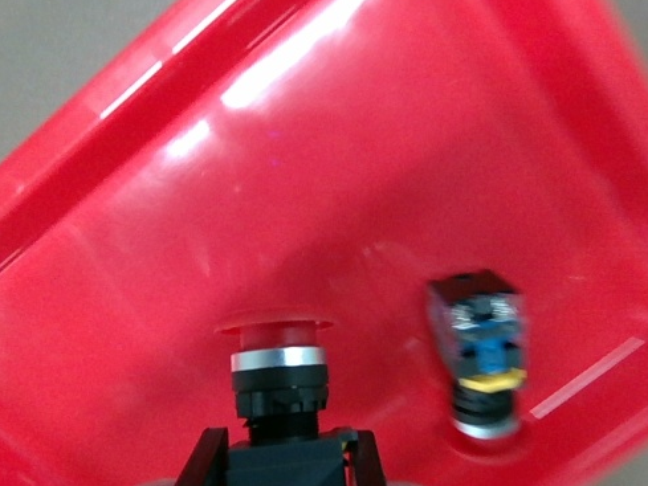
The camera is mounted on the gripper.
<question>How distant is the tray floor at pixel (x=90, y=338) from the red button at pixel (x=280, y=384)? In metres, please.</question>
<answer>0.122 metres</answer>
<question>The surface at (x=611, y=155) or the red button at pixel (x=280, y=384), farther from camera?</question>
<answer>the surface at (x=611, y=155)</answer>
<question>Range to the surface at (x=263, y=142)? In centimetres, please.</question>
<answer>21.2 centimetres</answer>
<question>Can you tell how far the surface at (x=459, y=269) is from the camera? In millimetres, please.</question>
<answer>231 millimetres</answer>
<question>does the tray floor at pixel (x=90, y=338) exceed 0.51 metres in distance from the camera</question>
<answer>no</answer>
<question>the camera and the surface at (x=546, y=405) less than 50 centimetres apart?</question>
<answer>yes</answer>
